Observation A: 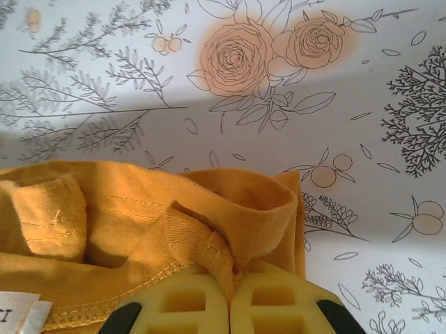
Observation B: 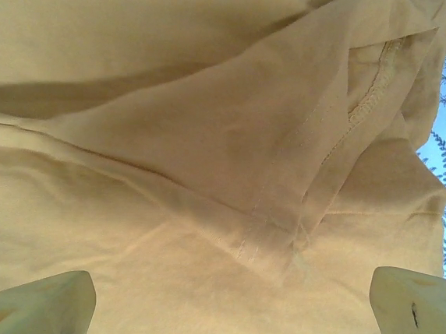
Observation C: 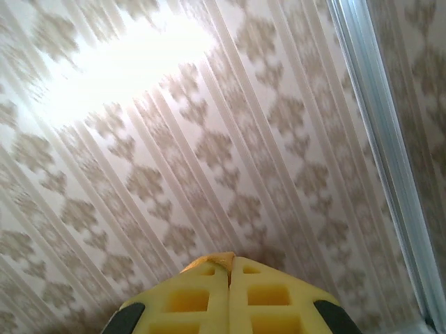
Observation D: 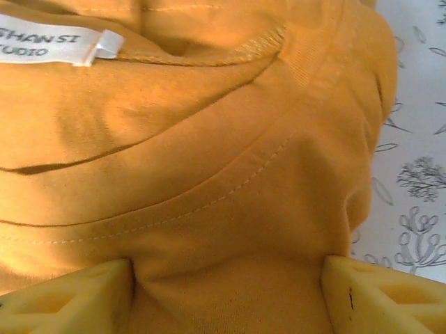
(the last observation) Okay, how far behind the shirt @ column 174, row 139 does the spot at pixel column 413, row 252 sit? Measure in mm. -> by 26 mm
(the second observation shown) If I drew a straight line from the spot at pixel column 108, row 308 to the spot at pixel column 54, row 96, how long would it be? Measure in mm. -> approx 111 mm
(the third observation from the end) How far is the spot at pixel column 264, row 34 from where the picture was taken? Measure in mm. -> Its depth is about 176 mm.
